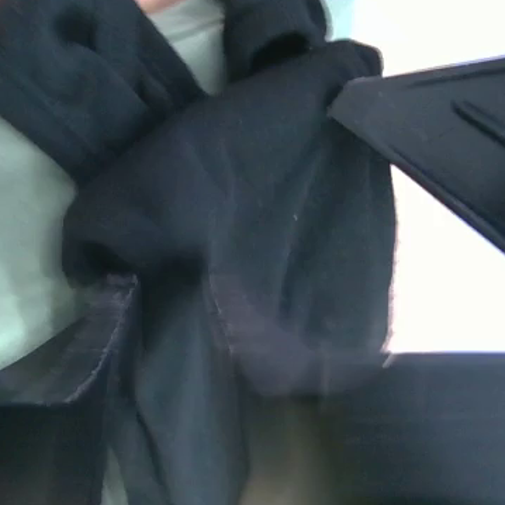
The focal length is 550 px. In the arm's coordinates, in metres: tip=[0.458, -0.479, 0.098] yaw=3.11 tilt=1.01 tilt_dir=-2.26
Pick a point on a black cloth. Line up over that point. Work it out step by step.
Black cloth: pixel (228, 220)
Going straight down, the gripper lands at: (166, 272)
Offset right in the image: about 0.023 m
Offset up in the image: about 0.013 m
Image right, in the arm's axes = (cos(yaw), sin(yaw)) = (cos(3.11), sin(3.11)) = (-1.000, 0.032)
Image up, in the arm's axes = (-sin(yaw), cos(yaw)) = (-0.032, -1.000)
Move = offset right * image right + offset up * image up = 0.023 * (-1.000, 0.032) + 0.013 * (-0.032, -1.000) = (-0.023, -0.012) m
New position = tip + move = (0.458, -0.479) + (-0.023, -0.012) = (0.435, -0.491) m
Distance to move = sqrt((-0.023)^2 + (-0.012)^2) = 0.026 m
Lined up before the move (within 0.02 m)? 0.026 >= 0.02, so no
